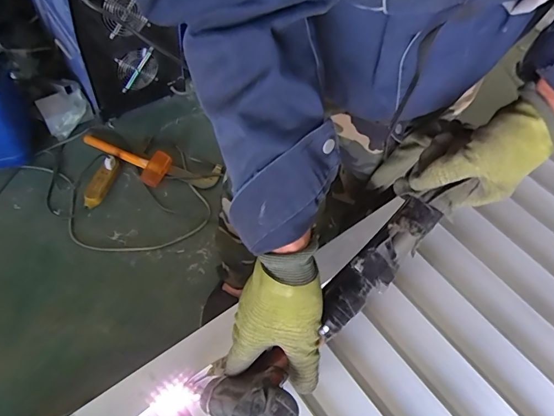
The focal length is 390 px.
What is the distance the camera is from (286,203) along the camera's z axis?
339 mm

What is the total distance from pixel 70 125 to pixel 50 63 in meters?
0.300

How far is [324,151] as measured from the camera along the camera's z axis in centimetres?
36.7

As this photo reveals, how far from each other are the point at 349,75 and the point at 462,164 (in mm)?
174

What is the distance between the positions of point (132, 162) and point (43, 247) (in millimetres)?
376

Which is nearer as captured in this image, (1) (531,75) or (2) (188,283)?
(1) (531,75)

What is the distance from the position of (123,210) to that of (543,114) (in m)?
1.058

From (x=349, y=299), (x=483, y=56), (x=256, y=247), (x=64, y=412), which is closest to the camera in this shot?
(x=256, y=247)

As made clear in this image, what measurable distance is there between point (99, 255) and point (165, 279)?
0.210 metres

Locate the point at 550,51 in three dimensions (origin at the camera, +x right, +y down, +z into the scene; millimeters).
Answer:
(247, -143, 393)

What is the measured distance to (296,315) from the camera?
35.2 cm

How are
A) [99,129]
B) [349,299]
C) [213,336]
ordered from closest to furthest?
[349,299] < [213,336] < [99,129]

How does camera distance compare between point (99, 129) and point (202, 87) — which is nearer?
point (202, 87)

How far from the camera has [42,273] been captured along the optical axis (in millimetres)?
1039

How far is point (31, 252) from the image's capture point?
3.469ft

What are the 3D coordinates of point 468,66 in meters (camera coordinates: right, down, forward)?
(0.223, -0.167, 0.496)

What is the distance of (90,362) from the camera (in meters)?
0.918

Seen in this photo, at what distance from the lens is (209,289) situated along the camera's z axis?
1066 millimetres

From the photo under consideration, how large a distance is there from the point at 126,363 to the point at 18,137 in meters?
0.795

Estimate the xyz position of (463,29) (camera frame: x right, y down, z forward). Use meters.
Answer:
(0.208, -0.202, 0.476)

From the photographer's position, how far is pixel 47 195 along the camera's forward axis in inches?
45.32

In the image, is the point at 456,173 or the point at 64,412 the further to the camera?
the point at 64,412

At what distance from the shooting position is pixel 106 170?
3.880 ft
